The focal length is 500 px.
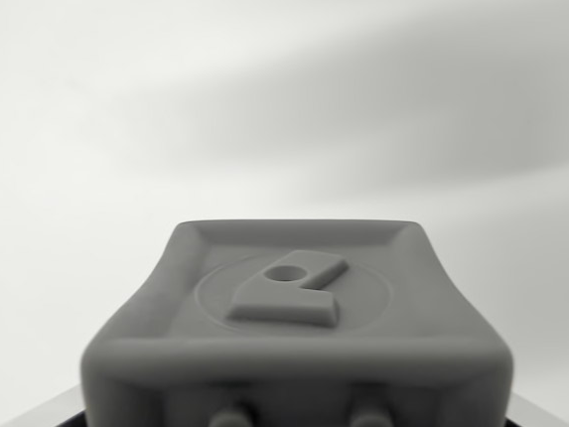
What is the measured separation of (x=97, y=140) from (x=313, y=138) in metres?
0.11

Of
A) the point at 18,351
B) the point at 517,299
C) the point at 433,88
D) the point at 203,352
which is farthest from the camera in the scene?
the point at 18,351

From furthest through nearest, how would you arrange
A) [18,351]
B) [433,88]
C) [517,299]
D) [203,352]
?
[18,351] > [517,299] > [433,88] > [203,352]

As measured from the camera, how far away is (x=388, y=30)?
9.47 inches

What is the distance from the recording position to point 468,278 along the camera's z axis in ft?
0.90

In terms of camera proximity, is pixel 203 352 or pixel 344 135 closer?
pixel 203 352

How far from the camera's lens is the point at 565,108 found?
24.6 cm

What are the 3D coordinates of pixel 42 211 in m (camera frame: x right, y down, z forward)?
(-0.129, -0.001, 0.277)

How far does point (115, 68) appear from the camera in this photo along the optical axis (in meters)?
0.25

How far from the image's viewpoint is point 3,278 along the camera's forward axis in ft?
0.95

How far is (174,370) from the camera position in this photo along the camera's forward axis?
0.07 metres

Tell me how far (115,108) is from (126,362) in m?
0.21

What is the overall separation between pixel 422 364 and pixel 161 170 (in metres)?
0.22

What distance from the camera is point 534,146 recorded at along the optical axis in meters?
0.25

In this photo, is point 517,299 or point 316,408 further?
point 517,299

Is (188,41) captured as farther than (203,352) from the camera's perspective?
Yes

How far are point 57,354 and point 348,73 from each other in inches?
9.05

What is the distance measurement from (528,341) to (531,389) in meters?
0.03

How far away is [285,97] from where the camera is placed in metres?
0.25

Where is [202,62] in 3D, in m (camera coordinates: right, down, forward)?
(-0.040, -0.074, 0.250)

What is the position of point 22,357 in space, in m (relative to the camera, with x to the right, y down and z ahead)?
(-0.154, 0.085, 0.304)

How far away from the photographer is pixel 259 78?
250mm
